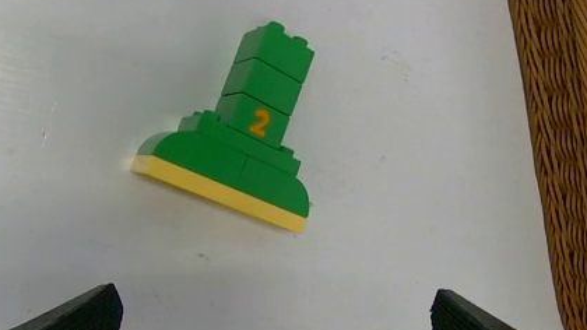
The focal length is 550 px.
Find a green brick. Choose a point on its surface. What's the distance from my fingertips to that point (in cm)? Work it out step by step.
Where the fingertips would meet: pixel (274, 296), depth ≈ 14.9 cm
Green brick: pixel (267, 45), depth ≈ 28.5 cm
Ahead = object depth - fingertip depth = 28.5 - 14.9 = 13.6 cm
Right of the fingertips ≈ -0.9 cm
Down from the fingertips ≈ -11.5 cm
Straight-line distance = √(ahead² + right² + down²) = √(13.6² + (-0.9)² + (-11.5)²) = 17.8 cm
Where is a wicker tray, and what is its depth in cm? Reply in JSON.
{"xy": [556, 42], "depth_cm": 38.8}
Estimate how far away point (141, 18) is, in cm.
28.2
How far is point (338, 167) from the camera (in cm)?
35.3
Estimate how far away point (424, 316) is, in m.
0.408
